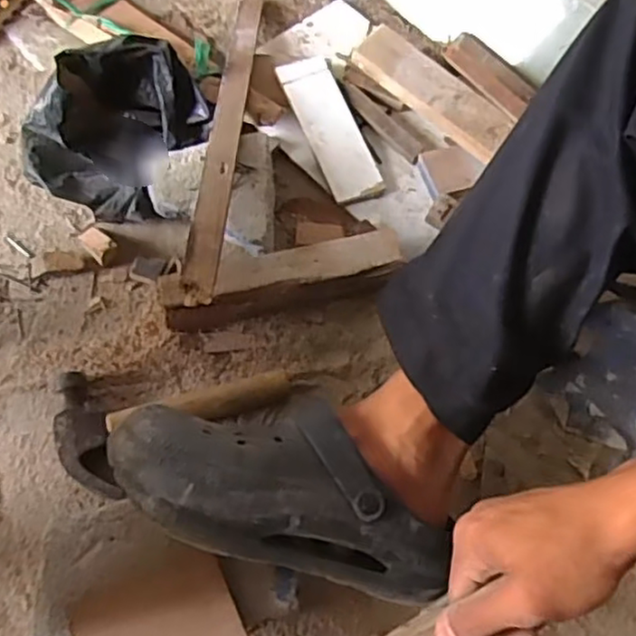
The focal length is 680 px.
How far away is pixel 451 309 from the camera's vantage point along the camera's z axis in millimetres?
494

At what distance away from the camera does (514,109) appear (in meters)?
0.707

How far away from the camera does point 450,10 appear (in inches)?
32.20

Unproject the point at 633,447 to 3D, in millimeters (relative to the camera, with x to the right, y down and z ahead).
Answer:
(299, 123, 646)

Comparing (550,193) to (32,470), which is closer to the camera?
(550,193)

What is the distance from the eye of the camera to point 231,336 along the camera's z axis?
0.666m

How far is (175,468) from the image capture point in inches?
17.04

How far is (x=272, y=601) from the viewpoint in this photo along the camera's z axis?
0.515 meters

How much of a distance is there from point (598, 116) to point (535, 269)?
0.357ft

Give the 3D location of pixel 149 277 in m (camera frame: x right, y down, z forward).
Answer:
(-0.170, -0.041, 0.682)

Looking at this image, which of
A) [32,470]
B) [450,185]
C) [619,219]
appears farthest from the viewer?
[450,185]

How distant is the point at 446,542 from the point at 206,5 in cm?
69.7

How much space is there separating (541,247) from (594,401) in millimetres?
263

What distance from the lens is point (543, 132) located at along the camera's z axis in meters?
0.473

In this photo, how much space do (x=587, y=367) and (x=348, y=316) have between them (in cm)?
24.5

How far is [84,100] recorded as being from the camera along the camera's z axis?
0.709 m

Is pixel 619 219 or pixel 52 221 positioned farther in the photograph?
pixel 52 221

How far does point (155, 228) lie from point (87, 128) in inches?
5.47

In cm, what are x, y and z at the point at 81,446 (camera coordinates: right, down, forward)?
(-20.6, 11.2, 59.0)

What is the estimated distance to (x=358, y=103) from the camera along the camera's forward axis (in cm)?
77.4

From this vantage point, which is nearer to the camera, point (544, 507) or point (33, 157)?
point (544, 507)

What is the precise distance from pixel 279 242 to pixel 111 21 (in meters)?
0.337

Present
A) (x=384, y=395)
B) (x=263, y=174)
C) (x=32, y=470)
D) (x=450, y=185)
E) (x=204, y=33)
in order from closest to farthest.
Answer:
1. (x=384, y=395)
2. (x=32, y=470)
3. (x=263, y=174)
4. (x=450, y=185)
5. (x=204, y=33)
